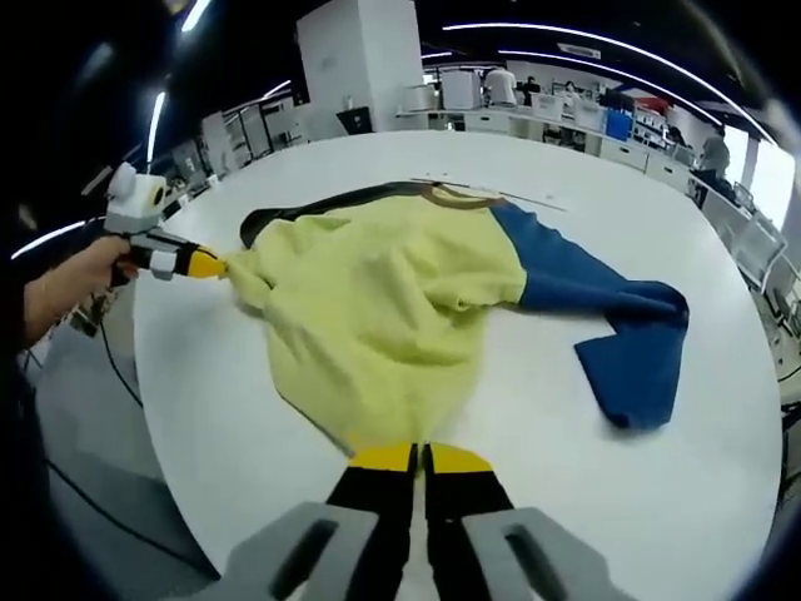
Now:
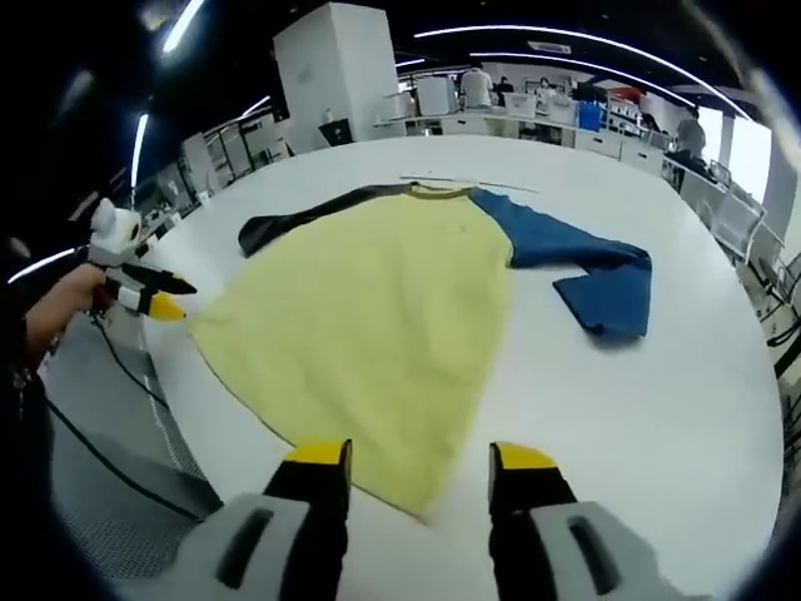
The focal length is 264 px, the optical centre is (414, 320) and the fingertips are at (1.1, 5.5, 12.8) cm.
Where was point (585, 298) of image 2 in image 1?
[608, 369]
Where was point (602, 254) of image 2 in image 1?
[633, 307]
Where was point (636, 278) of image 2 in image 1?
[669, 341]
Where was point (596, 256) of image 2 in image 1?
[626, 308]
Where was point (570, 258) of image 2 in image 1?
[594, 306]
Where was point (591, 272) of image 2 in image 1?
[618, 329]
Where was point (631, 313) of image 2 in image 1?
[658, 393]
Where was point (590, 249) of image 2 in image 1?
[619, 298]
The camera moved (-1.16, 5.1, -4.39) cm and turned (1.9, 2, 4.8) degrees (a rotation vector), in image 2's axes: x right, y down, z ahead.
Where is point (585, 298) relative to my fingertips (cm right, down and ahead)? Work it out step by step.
Match in image 1: (608, 369)
Lens distortion: too large to triangulate
Depth ≈ 21.1 cm
Right of the camera ≈ 16.1 cm
Down from the camera ≈ -2.0 cm
From the fingertips = (right, down, depth) − fingertips = (16.1, -2.0, 21.1) − (1.1, 5.5, 12.8) = (15.0, -7.5, 8.3) cm
If I closed now, would that point be between the fingertips? no
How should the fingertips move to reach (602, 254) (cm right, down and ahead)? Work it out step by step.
Match in image 1: (633, 307)
Lens distortion: too large to triangulate
Depth ≈ 23.5 cm
Right of the camera ≈ 21.1 cm
Down from the camera ≈ -7.4 cm
From the fingertips = (right, down, depth) − fingertips = (21.1, -7.4, 23.5) − (1.1, 5.5, 12.8) = (20.0, -12.9, 10.7) cm
If I closed now, would that point be between the fingertips? no
